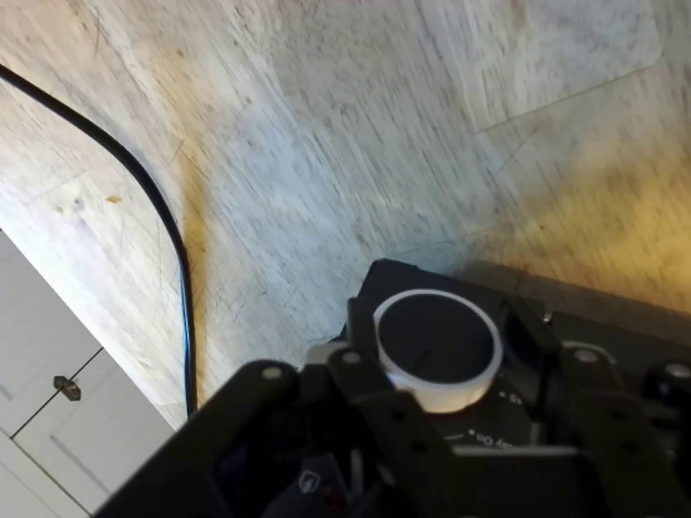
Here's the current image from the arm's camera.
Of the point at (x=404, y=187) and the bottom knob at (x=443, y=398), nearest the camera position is the bottom knob at (x=443, y=398).
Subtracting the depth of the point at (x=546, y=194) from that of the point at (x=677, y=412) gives -10 centimetres.
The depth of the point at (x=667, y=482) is 8 centimetres.
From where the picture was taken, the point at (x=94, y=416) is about 141 centimetres away.
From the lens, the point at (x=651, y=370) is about 12 centimetres away.
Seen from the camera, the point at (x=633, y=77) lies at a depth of 18 centimetres.
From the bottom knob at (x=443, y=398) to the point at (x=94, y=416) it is 149 centimetres.
